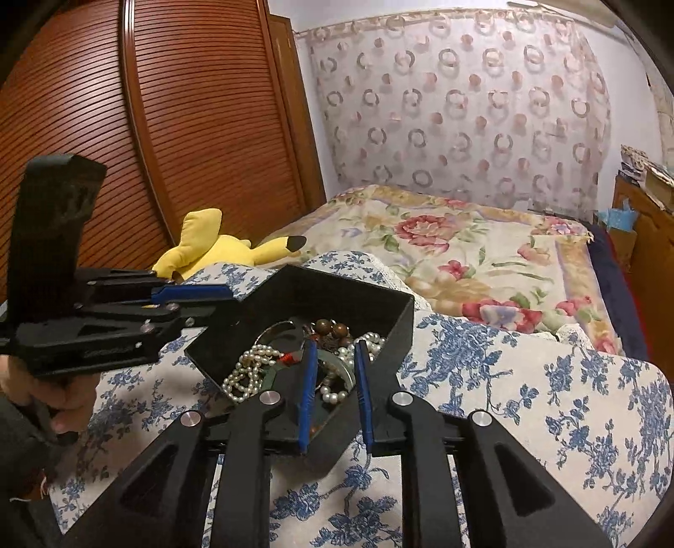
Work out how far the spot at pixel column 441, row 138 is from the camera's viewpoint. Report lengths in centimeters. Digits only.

155.9

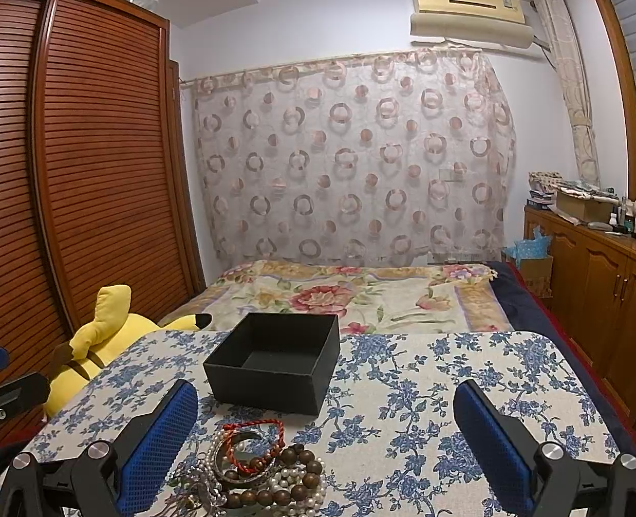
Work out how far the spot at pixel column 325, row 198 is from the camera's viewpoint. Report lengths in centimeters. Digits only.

222.0

